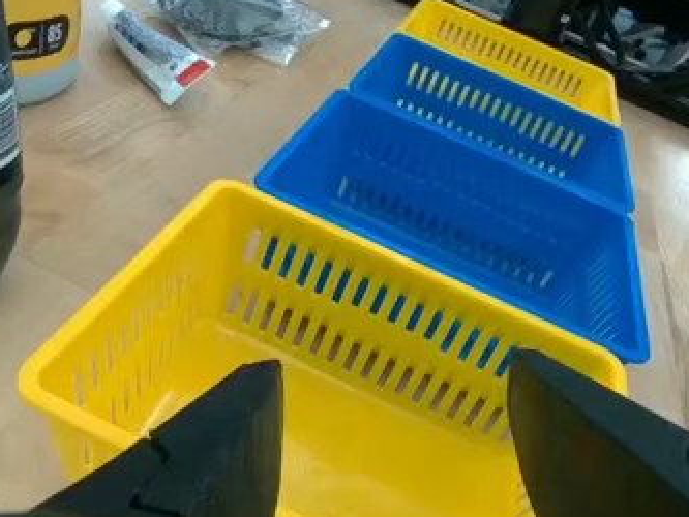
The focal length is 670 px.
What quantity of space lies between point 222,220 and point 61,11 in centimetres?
16.6

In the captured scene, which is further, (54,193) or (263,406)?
(54,193)

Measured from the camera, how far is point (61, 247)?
0.860ft

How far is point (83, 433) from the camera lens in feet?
0.46

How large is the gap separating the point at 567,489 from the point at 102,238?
231mm

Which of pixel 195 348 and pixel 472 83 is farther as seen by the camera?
pixel 472 83

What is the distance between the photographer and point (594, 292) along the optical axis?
0.29m

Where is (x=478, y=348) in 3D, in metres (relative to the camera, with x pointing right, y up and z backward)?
(0.045, -0.030, -0.228)

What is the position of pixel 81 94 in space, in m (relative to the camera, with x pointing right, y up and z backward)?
(-0.141, 0.088, -0.355)

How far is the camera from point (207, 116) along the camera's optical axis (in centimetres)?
37.9

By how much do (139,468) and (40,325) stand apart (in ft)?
0.60

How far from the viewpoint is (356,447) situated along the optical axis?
0.765 ft

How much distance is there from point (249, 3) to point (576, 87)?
0.25 m

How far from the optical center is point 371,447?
234 mm

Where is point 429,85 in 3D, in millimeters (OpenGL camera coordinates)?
(53, 108, -422)

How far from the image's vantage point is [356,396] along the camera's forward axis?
251 mm

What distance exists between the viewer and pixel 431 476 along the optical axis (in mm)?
233

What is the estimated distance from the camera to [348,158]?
33.3 cm

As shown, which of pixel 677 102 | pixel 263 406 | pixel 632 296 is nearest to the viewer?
pixel 263 406

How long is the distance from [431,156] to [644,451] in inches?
10.42

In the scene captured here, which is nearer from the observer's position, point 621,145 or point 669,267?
point 621,145

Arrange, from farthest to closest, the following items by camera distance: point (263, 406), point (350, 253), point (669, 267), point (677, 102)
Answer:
point (677, 102) > point (669, 267) > point (350, 253) > point (263, 406)

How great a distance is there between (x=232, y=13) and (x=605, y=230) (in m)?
0.29
